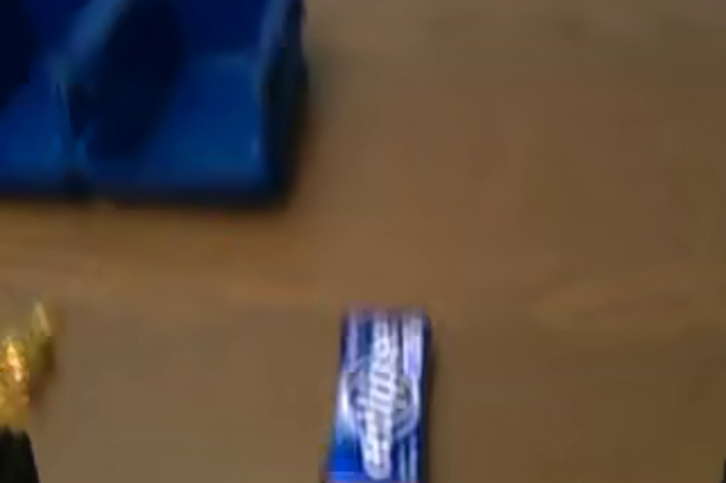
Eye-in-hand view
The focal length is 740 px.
### Would the tray @ (66, 68) have to move leftward in the picture to reach its centre?
no

### To set a cup down right next to the tray @ (66, 68), which side of the image should it go on, left or right?
left

